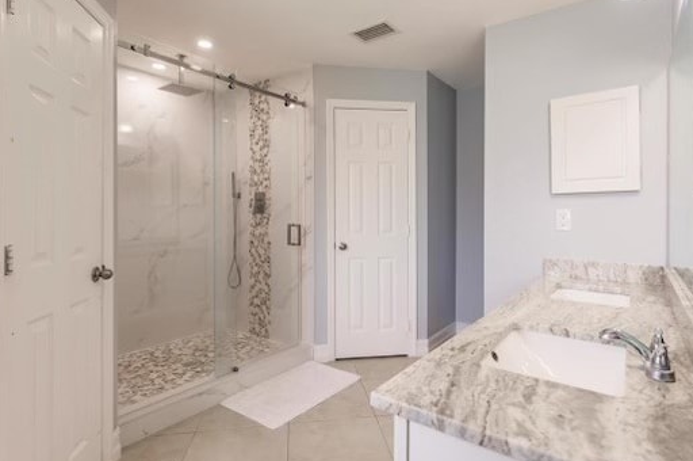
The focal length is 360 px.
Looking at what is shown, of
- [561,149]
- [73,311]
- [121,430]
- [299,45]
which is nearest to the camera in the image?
[73,311]

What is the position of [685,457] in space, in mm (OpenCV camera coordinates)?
(461, 307, 494)

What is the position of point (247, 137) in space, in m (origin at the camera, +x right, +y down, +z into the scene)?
(-0.78, -0.73, 2.84)

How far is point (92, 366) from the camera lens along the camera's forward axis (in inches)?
50.5

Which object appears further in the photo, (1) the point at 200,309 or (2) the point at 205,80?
(1) the point at 200,309

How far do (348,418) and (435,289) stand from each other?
1.44 m

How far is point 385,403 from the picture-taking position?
635mm

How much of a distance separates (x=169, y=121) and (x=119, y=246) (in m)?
0.96

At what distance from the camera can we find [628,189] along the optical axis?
1.61 metres

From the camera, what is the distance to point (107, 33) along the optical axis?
132 centimetres

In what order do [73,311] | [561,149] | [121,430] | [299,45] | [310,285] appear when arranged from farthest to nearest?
[310,285] > [299,45] > [561,149] > [121,430] > [73,311]

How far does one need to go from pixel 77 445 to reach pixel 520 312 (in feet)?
4.64

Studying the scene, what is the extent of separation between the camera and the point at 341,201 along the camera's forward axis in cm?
267

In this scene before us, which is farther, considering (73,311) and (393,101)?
(393,101)

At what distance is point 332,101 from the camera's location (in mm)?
2611

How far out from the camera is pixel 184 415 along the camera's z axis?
1.75 meters

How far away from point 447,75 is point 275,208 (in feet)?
5.53

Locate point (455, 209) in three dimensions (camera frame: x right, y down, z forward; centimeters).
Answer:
(95, -19, 313)

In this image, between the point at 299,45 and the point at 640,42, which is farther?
the point at 299,45

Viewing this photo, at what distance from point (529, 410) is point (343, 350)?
2195mm

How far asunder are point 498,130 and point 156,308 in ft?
8.86

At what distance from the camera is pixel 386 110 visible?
268 centimetres

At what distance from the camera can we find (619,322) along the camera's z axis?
1.09 metres
